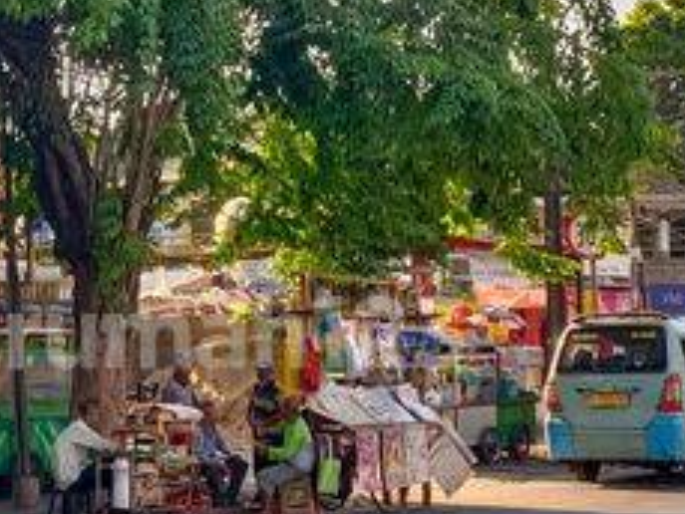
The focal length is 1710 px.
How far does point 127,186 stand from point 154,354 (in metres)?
4.33

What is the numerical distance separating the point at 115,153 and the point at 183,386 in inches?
105

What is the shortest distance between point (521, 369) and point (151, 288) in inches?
291

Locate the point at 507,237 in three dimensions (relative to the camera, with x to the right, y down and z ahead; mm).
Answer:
(2292, -265, 24381)

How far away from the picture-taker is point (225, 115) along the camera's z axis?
45.9 ft

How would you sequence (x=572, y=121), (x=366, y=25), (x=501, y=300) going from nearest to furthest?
1. (x=366, y=25)
2. (x=572, y=121)
3. (x=501, y=300)

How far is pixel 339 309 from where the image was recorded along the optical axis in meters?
23.5

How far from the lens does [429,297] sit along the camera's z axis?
94.4ft

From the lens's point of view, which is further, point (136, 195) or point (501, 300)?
point (501, 300)

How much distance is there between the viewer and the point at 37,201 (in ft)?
57.1

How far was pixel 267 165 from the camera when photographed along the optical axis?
2056 cm

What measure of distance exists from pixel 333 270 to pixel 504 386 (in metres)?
4.35

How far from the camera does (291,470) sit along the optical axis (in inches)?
663

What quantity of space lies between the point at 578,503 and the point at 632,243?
27.7m

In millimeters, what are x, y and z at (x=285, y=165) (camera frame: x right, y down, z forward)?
(-700, -1106, 20831)

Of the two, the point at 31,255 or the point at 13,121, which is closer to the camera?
the point at 13,121

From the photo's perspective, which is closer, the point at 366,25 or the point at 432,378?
the point at 366,25

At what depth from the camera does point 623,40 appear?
18.0 metres

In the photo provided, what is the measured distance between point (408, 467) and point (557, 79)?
169 inches

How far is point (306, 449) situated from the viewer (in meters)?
17.0

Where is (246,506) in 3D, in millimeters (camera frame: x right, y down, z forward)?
(-990, 2585, 17561)

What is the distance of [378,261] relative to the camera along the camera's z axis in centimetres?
2245

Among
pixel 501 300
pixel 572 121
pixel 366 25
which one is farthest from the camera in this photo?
pixel 501 300
